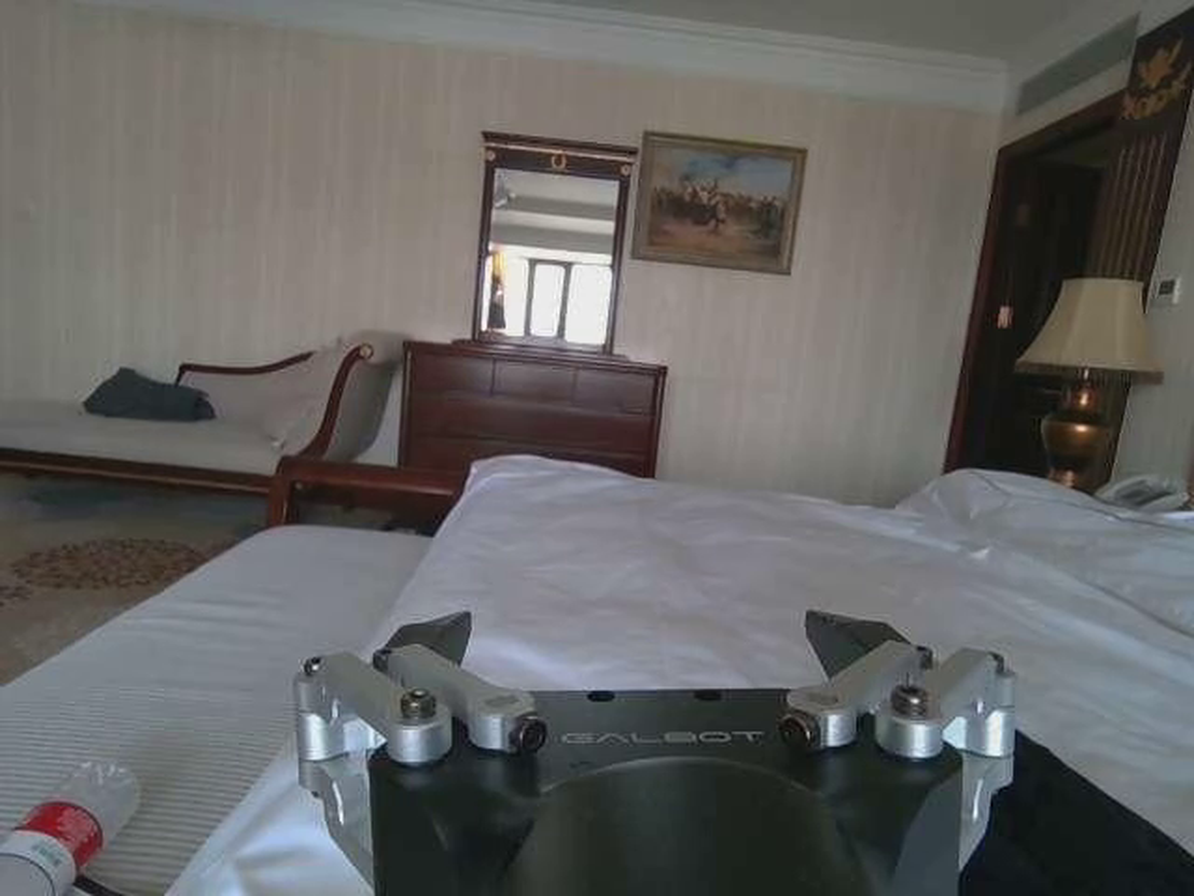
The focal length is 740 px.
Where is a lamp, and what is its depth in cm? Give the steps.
Pixel: (1092, 340)
Edges: (1045, 442), (1139, 283)
Size in the image = √((1139 − 1045)² + (442 − 283)²) = 185 px
Real size ≈ 57.1 cm
Depth = focal length × real size ÷ size in the image = 740 × 57.1 ÷ 185 = 228.4 cm
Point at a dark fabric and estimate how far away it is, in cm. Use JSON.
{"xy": [135, 396], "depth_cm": 323.5}
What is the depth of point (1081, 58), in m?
2.995
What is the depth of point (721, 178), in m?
3.531
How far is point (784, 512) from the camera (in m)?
1.545
